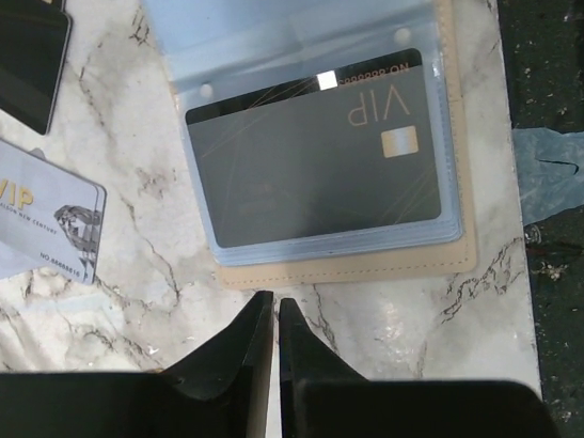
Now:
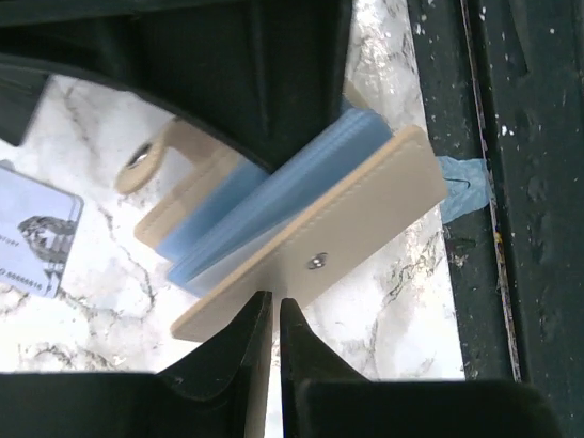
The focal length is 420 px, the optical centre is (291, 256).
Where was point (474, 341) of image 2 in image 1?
[569, 375]
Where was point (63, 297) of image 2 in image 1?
[99, 285]
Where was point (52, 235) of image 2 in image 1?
[82, 225]
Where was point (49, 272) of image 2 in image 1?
[84, 261]
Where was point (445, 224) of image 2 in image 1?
[535, 223]
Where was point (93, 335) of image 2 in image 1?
[128, 324]
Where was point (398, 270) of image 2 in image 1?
[457, 285]
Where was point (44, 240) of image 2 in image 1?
[76, 230]
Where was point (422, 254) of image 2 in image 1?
[491, 267]
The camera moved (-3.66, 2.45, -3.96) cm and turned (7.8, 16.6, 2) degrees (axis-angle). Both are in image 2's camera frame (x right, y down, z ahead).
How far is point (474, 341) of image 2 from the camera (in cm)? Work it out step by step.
Match in image 1: (569, 375)
Lens distortion: small
With the camera's turn undone = (569, 375) rotated by (-7.8, -16.6, -2) degrees = (431, 412)
Disparity in y = 412 - 341 = 71 px
Pixels from centre = 412 - 256 = 156 px
Depth = (focal length * move down - pixels from centre * move ahead) / disparity = (420 * 2.45 - 156 * (-3.96)) / 71 = (1029 - (-617.76)) / 71 = 1646.76 / 71 = 23.2 cm
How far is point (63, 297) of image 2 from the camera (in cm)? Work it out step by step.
Match in image 1: (99, 285)
Lens distortion: small
With the camera's turn undone = (99, 285) rotated by (-7.8, -16.6, -2) degrees = (-81, 367)
Disparity in x = -81 - 63 = -144 px
Pixels from centre = -81 - 291 = -372 px
Depth = (focal length * move right - pixels from centre * move ahead) / disparity = (420 * (-3.66) - (-372) * (-3.96)) / (-144) = (-1537.2 - 1473.12) / (-144) = -3010.32 / (-144) = 20.9 cm
